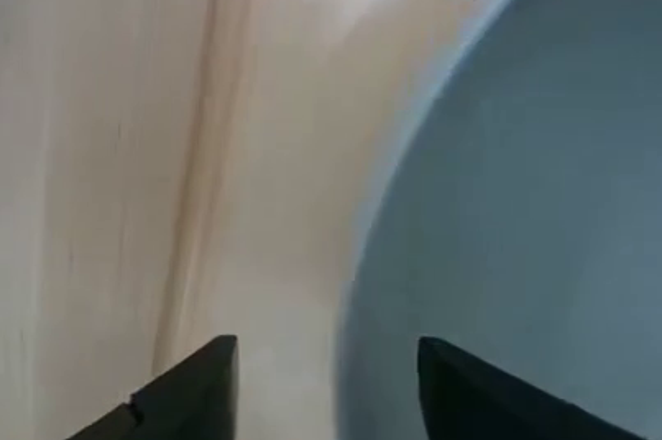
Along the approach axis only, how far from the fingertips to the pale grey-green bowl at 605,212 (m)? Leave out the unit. 0.050
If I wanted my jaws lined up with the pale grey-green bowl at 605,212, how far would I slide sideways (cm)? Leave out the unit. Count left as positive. -8.2
